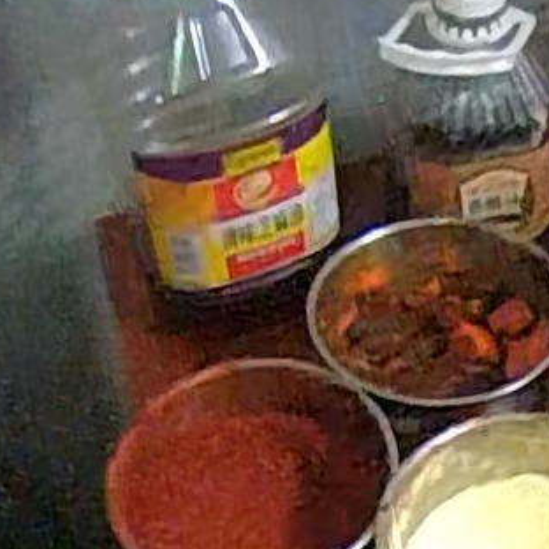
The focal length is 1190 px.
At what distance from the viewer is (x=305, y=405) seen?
75.7 centimetres

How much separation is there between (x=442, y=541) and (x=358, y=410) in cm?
9.9

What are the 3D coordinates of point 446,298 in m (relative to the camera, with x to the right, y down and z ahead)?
(0.123, 0.017, 0.851)

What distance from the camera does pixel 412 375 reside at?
853 millimetres

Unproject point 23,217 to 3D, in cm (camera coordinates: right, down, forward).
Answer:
(-21.2, -4.7, 104.1)

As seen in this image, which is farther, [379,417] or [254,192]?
[254,192]

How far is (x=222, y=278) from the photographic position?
88.6 centimetres

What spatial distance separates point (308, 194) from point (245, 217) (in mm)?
47

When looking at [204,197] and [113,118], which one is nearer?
[204,197]

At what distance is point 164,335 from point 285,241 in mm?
240

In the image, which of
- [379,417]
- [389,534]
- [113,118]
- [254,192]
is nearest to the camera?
[389,534]

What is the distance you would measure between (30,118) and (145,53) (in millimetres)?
144

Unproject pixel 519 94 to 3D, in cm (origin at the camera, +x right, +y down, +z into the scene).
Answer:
(16.3, -11.9, 79.3)

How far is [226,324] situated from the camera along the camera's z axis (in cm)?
106.0

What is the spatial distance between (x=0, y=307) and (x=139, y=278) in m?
0.13

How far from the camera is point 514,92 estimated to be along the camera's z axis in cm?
79.6

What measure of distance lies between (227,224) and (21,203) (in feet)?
0.84

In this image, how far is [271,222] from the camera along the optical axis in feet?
2.83

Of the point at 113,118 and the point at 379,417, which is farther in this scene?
the point at 113,118

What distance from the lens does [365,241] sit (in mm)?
859

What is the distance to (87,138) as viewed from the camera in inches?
38.63

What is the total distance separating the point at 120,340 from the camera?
1086 mm

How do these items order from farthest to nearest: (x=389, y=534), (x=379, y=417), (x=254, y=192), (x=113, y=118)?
(x=113, y=118) → (x=254, y=192) → (x=379, y=417) → (x=389, y=534)
